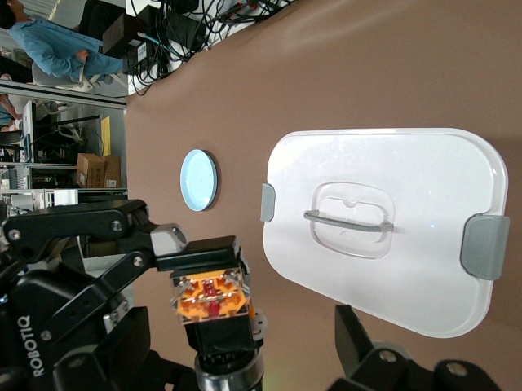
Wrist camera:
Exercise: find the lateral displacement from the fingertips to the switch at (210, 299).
Left by 1.4 centimeters
